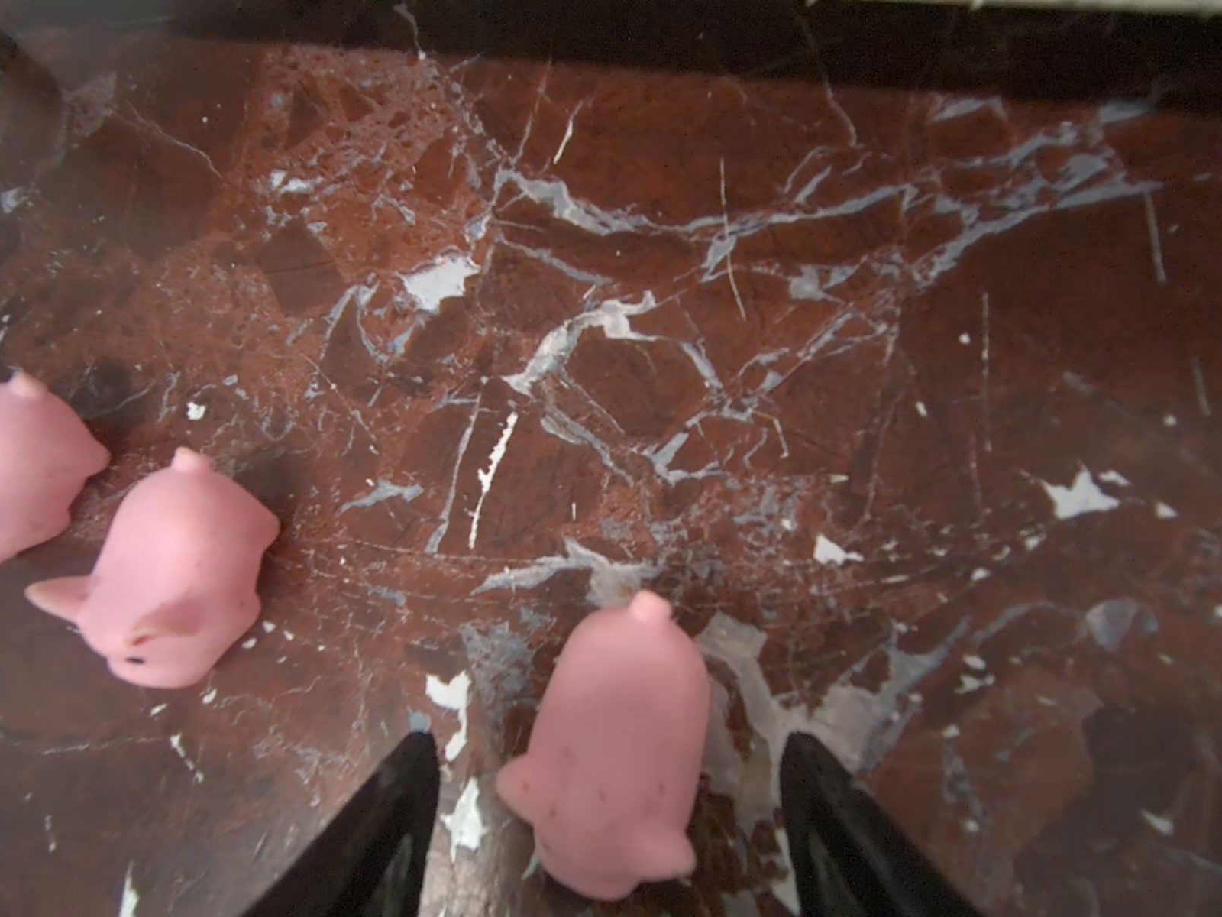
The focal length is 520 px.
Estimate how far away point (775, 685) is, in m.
0.11
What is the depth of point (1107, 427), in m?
0.11
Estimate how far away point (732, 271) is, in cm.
13.0
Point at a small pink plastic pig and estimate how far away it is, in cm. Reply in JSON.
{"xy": [603, 781], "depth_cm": 8.5}
